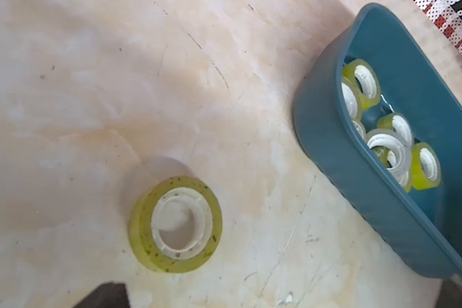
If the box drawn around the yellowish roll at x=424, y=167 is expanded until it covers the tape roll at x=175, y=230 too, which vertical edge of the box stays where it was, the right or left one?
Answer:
right
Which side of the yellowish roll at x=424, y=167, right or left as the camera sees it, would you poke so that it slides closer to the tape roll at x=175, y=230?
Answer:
right
